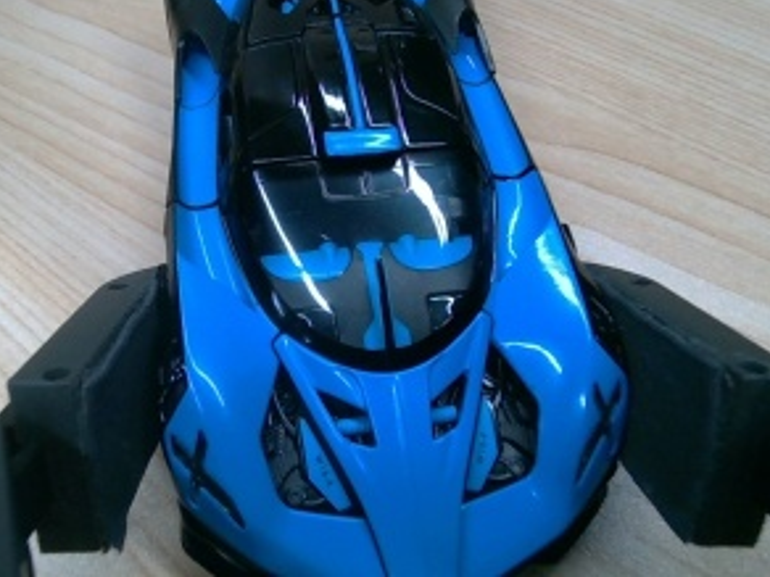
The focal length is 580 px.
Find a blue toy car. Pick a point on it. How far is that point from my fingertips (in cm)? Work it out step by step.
Where the fingertips would meet: at (366, 293), depth ≈ 11.2 cm
Blue toy car: at (396, 396), depth ≈ 7.0 cm
Ahead = object depth − fingertip depth = 7.0 − 11.2 = -4.2 cm
Right of the fingertips ≈ 0.0 cm
Down from the fingertips ≈ 1.0 cm
Distance = √(ahead² + right² + down²) = √((-4.2)² + 0.0² + 1.0²) = 4.3 cm
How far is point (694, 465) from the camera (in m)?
0.066
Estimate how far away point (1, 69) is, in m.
0.148
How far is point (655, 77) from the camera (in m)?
0.145
